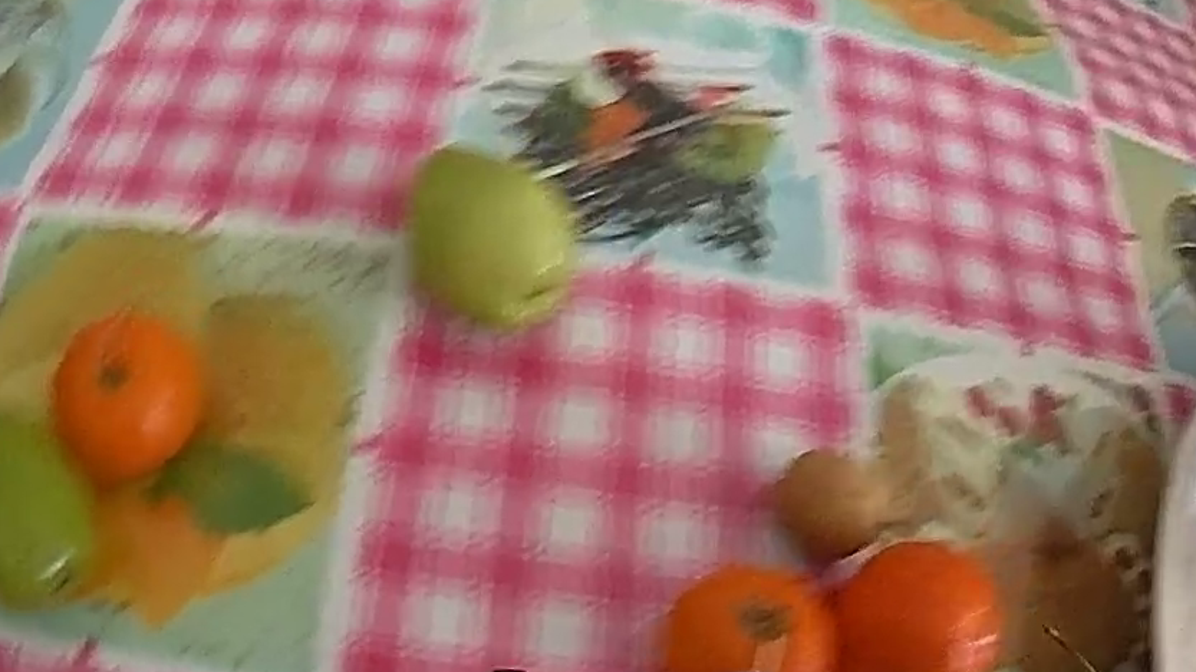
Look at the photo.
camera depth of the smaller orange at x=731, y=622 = 175 millimeters
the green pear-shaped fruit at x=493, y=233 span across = 42 millimeters
